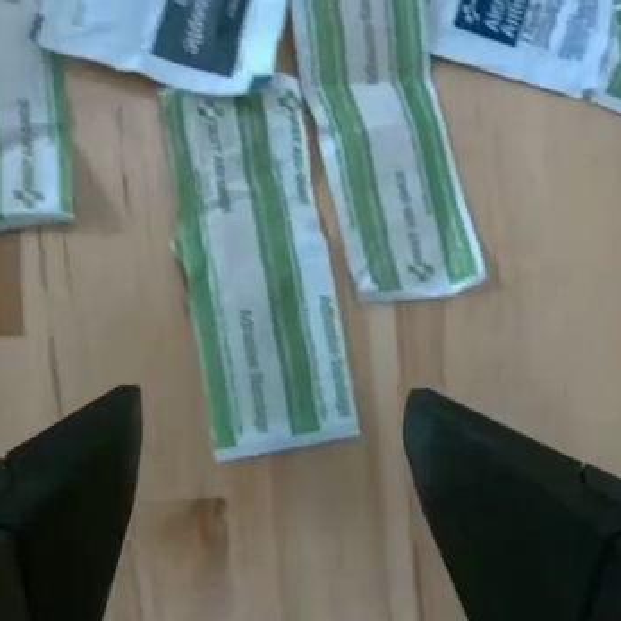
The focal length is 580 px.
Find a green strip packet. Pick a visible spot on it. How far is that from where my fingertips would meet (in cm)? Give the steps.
Where the fingertips would meet: pixel (283, 428), depth ≈ 11.0 cm
Green strip packet: pixel (258, 265), depth ≈ 13.6 cm
Ahead = object depth - fingertip depth = 13.6 - 11.0 = 2.6 cm
Right of the fingertips ≈ -0.3 cm
Down from the fingertips ≈ -3.3 cm
Total distance = √(ahead² + right² + down²) = √(2.6² + (-0.3)² + (-3.3)²) = 4.2 cm
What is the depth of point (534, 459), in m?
0.078
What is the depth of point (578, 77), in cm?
14.8
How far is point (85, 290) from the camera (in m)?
0.132
